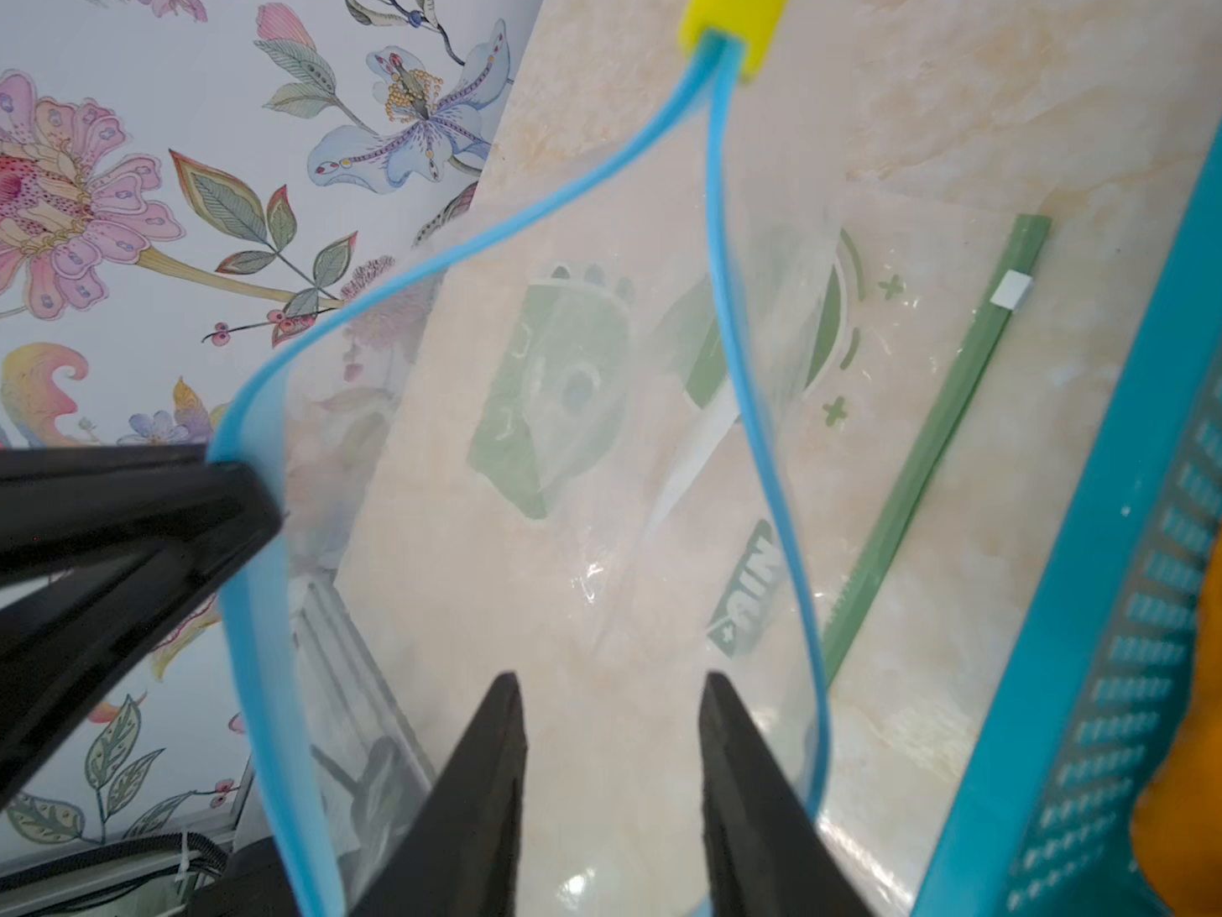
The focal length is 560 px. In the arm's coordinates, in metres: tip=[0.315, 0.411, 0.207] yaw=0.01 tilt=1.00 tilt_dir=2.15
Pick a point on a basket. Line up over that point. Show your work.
Basket: pixel (1104, 673)
Spot straight below the gripper: (923, 646)
Error right in the image ≈ 0.061 m
Error up in the image ≈ 0.001 m
Image right, in the arm's axes = (cos(yaw), sin(yaw)) = (cos(0.01), sin(0.01)) = (1.000, 0.010)
Image up, in the arm's axes = (-sin(yaw), cos(yaw)) = (-0.010, 1.000)
Move = error right × image right + error up × image up = 0.061 × (1.000, 0.010) + 0.001 × (-0.010, 1.000) = (0.061, 0.002) m
Target = tip + move = (0.315, 0.411) + (0.061, 0.002) = (0.376, 0.413) m
Distance to move = √(0.061² + 0.002²) = 0.061 m
Already lined up (within 0.02 m)? 0.061 ≥ 0.02, so no
